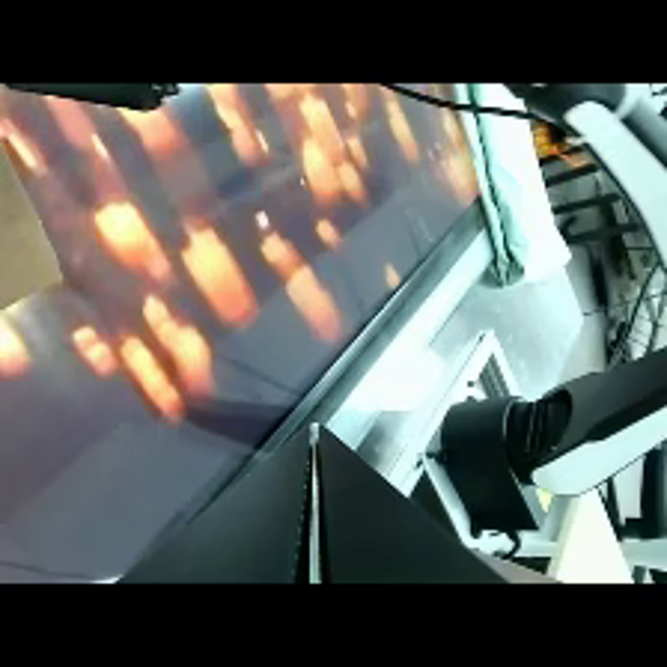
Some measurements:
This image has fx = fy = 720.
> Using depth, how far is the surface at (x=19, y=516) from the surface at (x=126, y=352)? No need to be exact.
~5 in.
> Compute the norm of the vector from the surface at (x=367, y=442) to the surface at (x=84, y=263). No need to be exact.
~13 in.
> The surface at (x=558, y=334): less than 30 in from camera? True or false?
False.
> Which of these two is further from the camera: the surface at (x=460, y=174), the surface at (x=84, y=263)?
The surface at (x=460, y=174).
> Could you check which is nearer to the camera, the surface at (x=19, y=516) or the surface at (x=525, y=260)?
The surface at (x=19, y=516).
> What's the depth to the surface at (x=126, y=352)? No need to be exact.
~19 in.
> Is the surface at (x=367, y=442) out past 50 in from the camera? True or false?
False.
